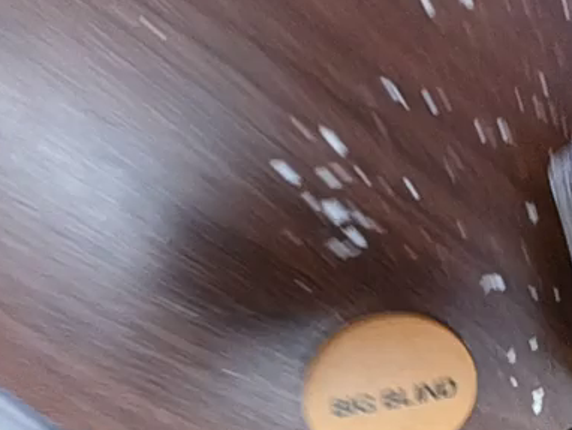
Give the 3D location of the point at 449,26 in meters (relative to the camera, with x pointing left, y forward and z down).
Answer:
(-0.039, 0.113, -0.046)

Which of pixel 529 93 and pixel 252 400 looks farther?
pixel 252 400

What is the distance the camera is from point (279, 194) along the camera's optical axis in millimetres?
123

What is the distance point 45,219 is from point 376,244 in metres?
0.09

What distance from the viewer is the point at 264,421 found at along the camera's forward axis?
0.455 ft

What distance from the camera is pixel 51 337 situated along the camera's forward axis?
5.25 inches

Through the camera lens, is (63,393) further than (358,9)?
Yes

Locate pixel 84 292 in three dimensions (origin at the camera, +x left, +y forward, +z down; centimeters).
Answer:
(5.5, 13.0, 2.1)

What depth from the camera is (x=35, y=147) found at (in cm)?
12.1

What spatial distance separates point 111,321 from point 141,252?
0.02 metres

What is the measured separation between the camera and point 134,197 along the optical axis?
12.4 centimetres

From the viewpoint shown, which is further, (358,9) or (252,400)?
(252,400)

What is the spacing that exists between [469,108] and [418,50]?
0.02 metres

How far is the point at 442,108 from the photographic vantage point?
11.8cm

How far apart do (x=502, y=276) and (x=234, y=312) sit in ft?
0.24

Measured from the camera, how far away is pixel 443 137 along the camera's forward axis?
0.12m

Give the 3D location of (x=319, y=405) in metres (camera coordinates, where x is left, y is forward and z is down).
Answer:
(-0.009, 0.135, 0.053)

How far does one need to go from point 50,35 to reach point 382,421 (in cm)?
13.6

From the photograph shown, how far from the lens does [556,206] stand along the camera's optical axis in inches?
4.85

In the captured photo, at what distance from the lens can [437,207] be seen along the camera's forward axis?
0.12 meters

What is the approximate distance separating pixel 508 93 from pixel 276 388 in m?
0.10
